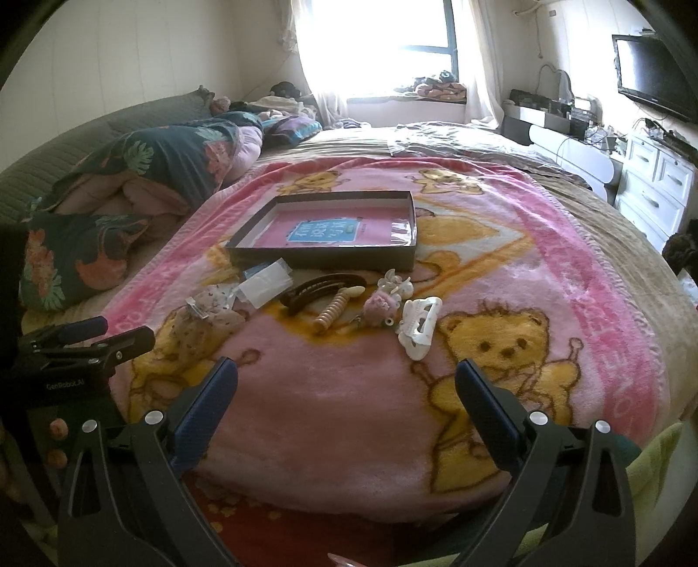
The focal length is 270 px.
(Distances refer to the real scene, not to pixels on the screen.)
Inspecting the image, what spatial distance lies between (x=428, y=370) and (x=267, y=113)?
220.6 centimetres

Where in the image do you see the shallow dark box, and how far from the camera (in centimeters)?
[331, 231], 47.6 centimeters

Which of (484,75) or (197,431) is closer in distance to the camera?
(197,431)

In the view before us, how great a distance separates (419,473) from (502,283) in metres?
0.266

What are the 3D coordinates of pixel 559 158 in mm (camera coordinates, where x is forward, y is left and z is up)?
(1335, -1571, 946)

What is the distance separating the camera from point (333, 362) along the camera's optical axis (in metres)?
0.261

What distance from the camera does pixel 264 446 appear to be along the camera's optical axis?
210mm

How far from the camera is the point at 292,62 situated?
6.799 ft

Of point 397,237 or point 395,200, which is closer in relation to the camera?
point 397,237

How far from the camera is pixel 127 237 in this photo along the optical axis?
48.5cm

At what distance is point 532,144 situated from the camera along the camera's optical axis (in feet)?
5.689

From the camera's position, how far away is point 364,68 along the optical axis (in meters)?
2.291

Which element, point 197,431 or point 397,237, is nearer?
point 197,431

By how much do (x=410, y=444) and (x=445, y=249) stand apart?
30.0 cm

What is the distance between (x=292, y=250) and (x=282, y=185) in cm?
46.5

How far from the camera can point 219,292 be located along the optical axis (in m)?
0.336

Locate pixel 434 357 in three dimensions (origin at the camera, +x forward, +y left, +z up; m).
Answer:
(0.252, -0.089, -0.071)

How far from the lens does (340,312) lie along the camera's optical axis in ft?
1.013

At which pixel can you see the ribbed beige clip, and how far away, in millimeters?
(330,310), 300 millimeters

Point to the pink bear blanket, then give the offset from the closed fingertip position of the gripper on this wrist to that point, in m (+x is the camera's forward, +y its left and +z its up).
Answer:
[357, 418], offset (0.089, -0.009, -0.081)

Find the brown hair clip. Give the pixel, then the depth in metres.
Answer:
[323, 288], 0.334 metres
